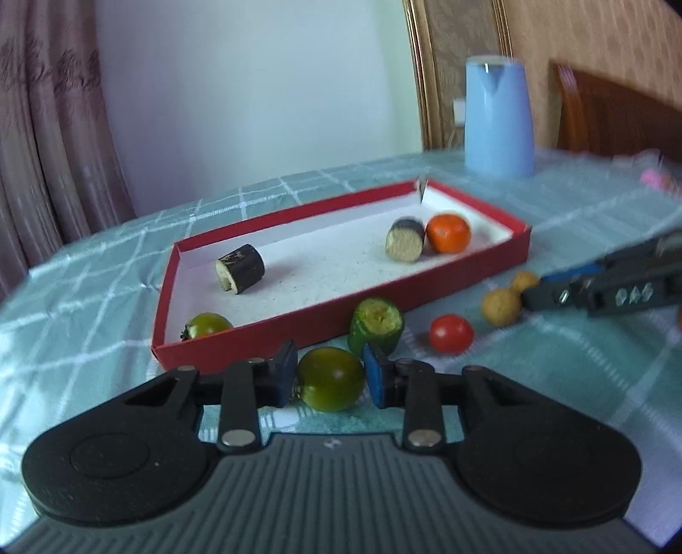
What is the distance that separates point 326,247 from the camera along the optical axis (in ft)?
1.085

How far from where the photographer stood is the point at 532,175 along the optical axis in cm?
50.9

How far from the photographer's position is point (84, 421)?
2.06 inches

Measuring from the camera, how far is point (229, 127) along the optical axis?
1075 mm

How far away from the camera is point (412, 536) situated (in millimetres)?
35

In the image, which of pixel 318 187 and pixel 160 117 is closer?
pixel 318 187

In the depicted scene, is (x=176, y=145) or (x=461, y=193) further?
(x=176, y=145)

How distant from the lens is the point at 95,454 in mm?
43

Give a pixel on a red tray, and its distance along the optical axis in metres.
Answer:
[341,328], 0.206 metres

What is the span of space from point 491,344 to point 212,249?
292 millimetres

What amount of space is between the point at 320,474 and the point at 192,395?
0.165 ft

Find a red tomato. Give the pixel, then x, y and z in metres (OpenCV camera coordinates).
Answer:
[450,333], at (0.070, 0.037, 0.176)

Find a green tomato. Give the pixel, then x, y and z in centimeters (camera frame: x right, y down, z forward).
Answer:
(208, 324), at (-7.9, 3.5, 19.0)

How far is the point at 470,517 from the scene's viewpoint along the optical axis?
1.44 inches

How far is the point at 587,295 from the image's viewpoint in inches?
5.22

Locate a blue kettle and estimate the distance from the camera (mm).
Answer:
[498,119], 476 mm

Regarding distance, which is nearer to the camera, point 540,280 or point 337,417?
point 337,417

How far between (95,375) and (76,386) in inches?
0.87

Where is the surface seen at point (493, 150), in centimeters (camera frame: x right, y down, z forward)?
(30.0, -22.2, 50.6)

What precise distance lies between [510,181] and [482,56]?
0.763 m

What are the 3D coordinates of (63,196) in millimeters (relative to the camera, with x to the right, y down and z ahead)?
(-874, -240, 737)
